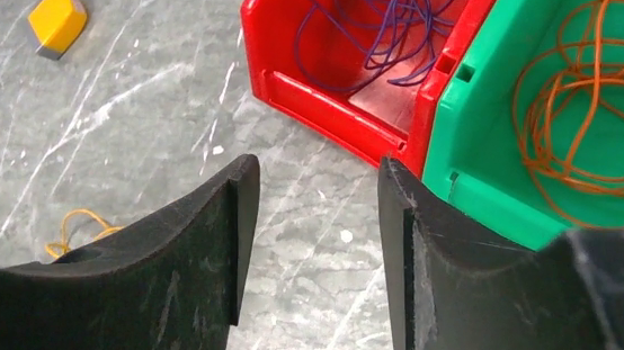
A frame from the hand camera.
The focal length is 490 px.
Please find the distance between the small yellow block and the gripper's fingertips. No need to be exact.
37 cm in a straight line.

